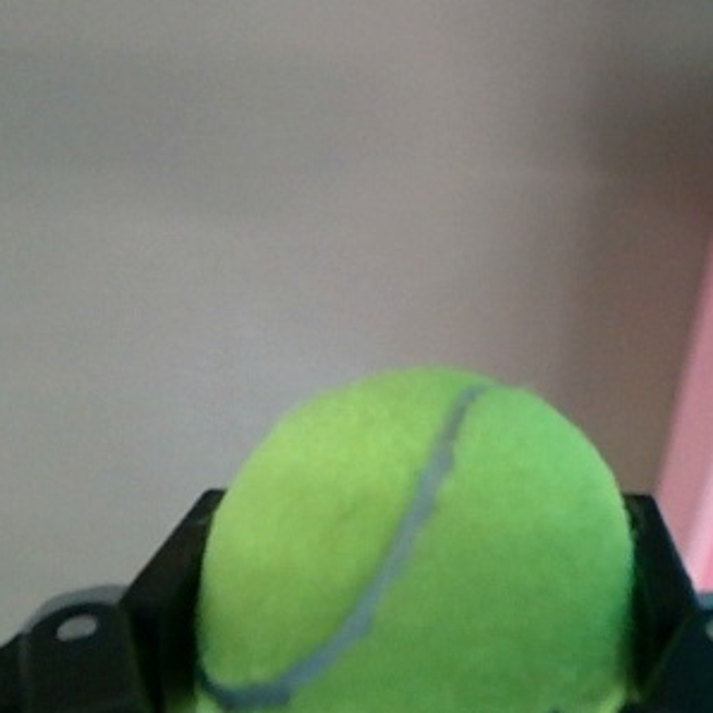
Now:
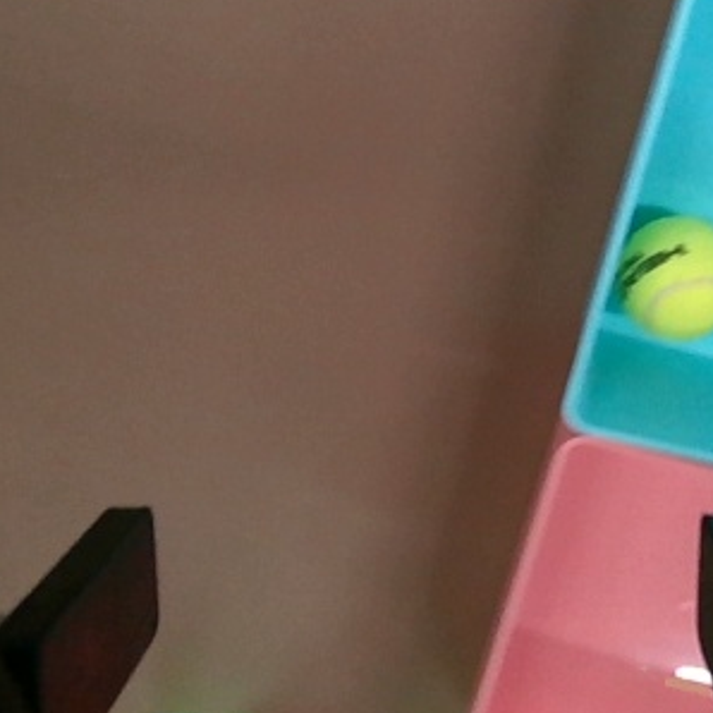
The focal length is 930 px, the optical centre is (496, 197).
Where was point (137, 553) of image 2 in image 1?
on the gripper
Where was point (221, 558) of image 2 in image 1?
hidden
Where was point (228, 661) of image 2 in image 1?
hidden
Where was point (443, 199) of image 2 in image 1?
out of view
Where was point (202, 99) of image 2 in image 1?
out of view
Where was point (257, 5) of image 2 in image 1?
out of view
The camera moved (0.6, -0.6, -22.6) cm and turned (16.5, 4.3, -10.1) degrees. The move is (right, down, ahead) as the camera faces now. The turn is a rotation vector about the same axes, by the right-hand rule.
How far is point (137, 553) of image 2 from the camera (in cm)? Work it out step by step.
In image 1: it moves with the camera, so can't triangulate
Estimated depth: about 14.2 cm
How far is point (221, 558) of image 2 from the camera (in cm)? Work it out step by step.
In image 1: hidden, so can't triangulate
Estimated depth: about 61.9 cm
